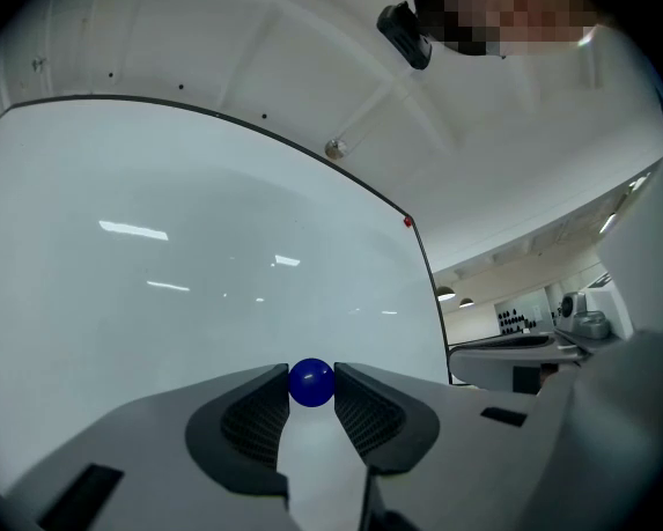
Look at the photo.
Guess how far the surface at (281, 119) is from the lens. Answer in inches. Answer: 65.7
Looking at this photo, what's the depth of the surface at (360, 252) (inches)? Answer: 10.9
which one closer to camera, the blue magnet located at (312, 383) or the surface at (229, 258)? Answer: blue magnet located at (312, 383)
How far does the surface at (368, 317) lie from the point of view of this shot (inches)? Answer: 9.1
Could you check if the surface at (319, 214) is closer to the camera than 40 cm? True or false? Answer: true
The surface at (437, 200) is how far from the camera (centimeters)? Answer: 237.4
